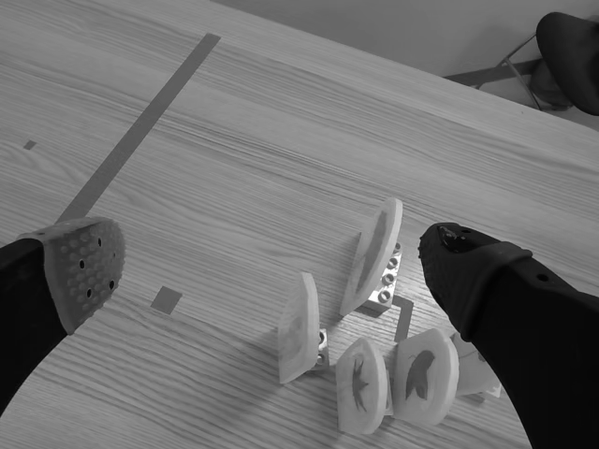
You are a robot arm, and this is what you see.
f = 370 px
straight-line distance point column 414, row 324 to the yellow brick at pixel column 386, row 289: 0.044 m
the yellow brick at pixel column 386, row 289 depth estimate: 0.321 m
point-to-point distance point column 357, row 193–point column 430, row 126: 0.142 m
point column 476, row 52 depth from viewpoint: 1.289 m
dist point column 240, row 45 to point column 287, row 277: 0.315 m
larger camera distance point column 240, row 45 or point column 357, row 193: Point column 240, row 45
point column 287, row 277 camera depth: 0.336 m
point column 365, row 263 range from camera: 0.293 m
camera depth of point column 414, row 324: 0.331 m
